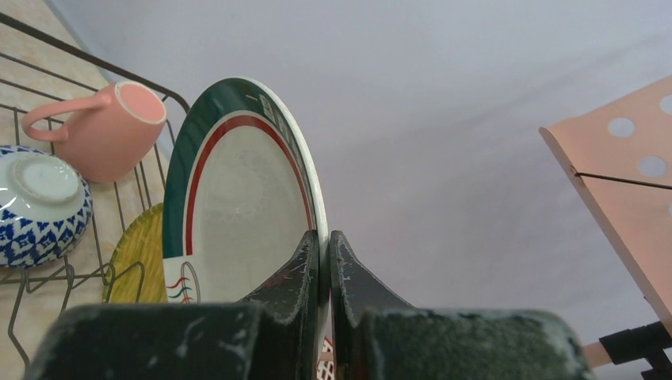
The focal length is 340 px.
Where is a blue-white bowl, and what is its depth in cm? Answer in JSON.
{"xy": [45, 194], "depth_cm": 28.7}
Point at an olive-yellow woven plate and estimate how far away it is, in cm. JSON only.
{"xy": [141, 243], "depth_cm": 34.0}
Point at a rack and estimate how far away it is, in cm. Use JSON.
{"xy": [63, 273], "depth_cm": 33.9}
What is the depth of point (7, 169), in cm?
27.7
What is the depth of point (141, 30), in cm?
51.6
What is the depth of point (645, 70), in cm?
43.3
